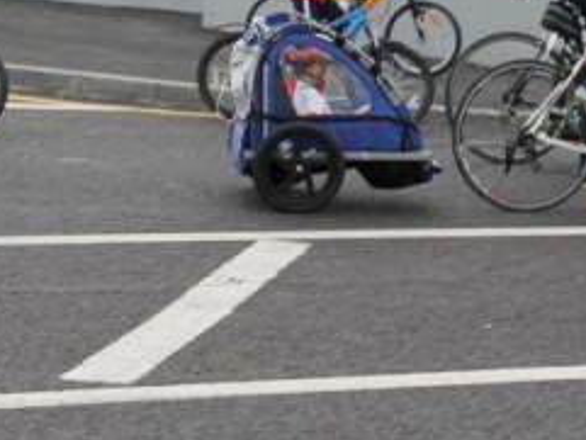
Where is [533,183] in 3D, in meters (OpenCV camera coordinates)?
(1.20, -0.18, 11.52)

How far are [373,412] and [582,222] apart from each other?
4.26 m

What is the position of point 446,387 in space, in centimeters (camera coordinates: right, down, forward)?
(49, 54, 749)

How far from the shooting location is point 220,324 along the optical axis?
8437mm

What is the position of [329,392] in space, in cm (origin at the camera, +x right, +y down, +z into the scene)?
(12, 55, 739)

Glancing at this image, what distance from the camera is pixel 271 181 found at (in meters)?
11.2

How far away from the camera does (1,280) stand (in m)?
9.22

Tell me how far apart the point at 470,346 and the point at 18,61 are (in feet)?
30.6

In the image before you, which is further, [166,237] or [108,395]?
[166,237]

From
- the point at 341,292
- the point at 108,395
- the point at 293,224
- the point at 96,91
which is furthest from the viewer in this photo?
the point at 96,91

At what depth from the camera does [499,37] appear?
12.5 meters

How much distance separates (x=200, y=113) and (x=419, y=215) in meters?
4.51

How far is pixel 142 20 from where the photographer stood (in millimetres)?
20607

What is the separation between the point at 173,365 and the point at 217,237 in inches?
107

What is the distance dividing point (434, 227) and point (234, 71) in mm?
1483

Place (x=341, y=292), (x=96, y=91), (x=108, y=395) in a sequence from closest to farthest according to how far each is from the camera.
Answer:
(x=108, y=395) → (x=341, y=292) → (x=96, y=91)

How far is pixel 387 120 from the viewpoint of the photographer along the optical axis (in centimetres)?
1132

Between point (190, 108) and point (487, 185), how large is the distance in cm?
452

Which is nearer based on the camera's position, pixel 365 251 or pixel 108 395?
pixel 108 395

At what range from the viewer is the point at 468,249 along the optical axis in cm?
1030

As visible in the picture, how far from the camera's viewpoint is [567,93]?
37.5ft

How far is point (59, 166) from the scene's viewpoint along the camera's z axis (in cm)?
1262

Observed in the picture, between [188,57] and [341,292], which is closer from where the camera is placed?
[341,292]
